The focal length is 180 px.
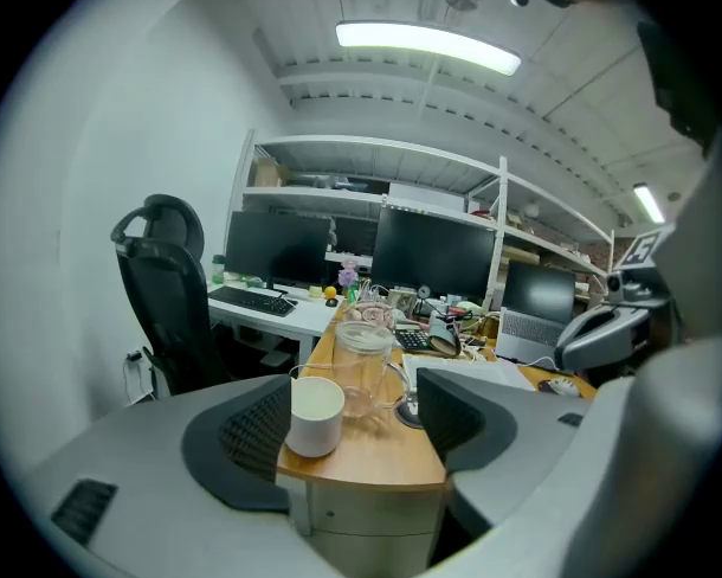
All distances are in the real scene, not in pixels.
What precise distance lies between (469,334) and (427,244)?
0.472m

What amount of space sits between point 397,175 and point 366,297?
54.82 inches

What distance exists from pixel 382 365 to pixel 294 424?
15.5 cm

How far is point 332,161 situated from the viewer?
132.9cm

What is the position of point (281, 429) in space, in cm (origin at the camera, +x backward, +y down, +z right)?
(-7.0, 7.1, -4.0)

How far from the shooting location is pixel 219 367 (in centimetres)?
37.0

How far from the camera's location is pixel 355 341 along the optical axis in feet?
0.848

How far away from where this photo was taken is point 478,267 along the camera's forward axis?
80.0 cm

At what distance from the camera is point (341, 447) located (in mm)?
213

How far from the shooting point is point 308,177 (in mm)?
1563

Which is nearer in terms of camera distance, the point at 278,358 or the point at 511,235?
the point at 278,358

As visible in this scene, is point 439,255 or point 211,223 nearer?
point 439,255

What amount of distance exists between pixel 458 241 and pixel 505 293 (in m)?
0.331

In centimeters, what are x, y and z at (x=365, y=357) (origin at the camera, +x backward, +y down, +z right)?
(-25.5, 10.2, 0.6)

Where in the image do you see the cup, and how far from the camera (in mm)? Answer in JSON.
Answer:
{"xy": [317, 413], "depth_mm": 178}

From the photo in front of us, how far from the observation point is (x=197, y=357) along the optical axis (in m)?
0.314

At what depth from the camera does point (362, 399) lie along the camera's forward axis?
0.893 feet

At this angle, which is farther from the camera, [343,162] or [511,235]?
[343,162]
